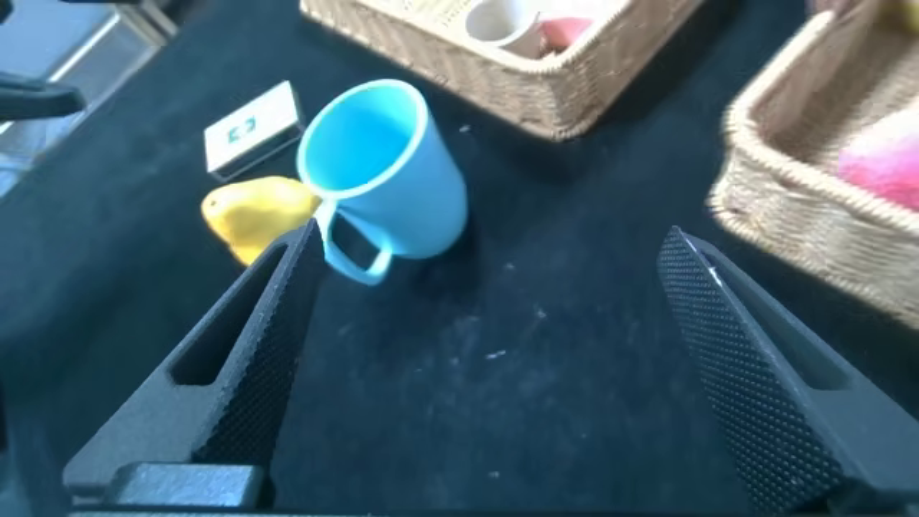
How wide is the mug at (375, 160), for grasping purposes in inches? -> Approx. 3.1 in.
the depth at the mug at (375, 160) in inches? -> Approx. 12.0 in.
